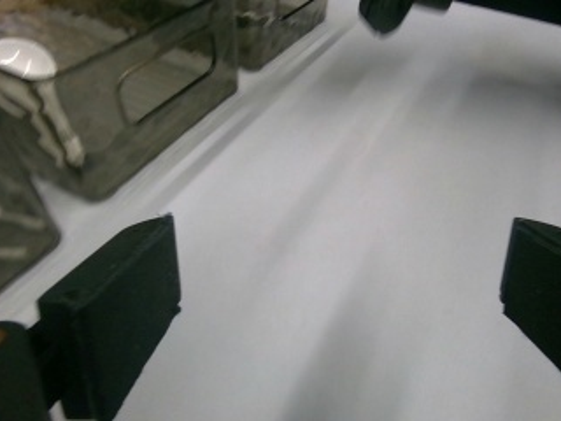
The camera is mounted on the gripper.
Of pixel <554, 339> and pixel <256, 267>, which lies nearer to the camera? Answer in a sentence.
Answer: Looking at pixel <554, 339> and pixel <256, 267>, the camera sits closer to pixel <554, 339>.
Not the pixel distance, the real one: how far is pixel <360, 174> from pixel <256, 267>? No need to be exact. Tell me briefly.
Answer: The estimated distance from pixel <256, 267> to pixel <360, 174> is 97 millimeters.
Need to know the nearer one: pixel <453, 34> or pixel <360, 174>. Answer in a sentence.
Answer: Looking at pixel <453, 34> and pixel <360, 174>, the camera sits closer to pixel <360, 174>.
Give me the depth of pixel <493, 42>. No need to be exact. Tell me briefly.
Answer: Pixel <493, 42> lies at roughly 396 millimeters from the camera.
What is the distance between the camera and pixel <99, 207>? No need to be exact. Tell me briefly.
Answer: Pixel <99, 207> is at a depth of 219 millimeters.
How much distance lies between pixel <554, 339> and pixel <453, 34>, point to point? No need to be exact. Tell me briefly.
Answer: distance from pixel <554, 339> to pixel <453, 34> is roughly 418 millimeters
